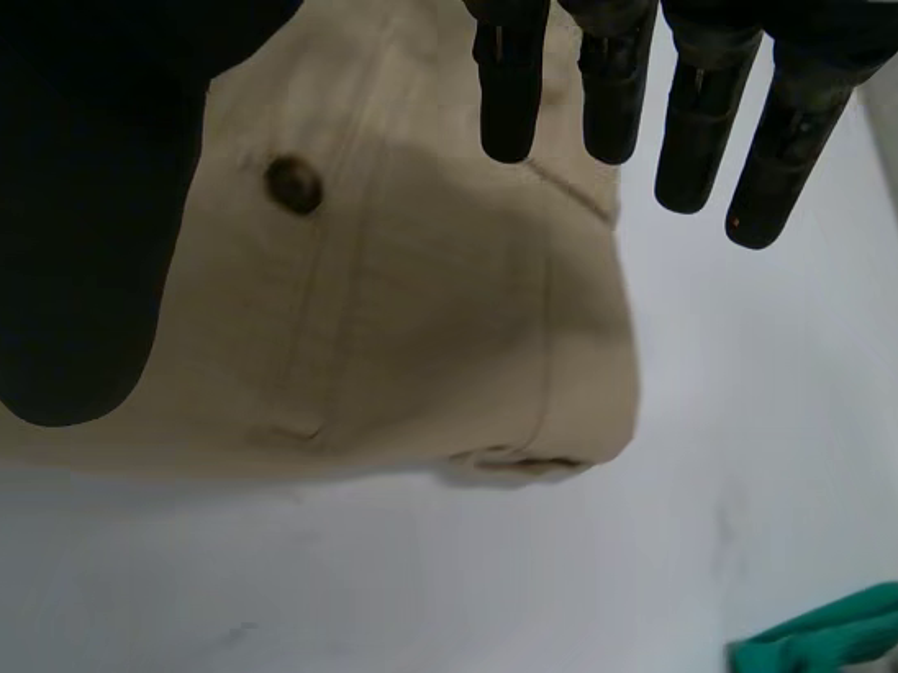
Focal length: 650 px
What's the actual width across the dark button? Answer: About 16 mm.
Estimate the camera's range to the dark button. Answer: About 184 mm.
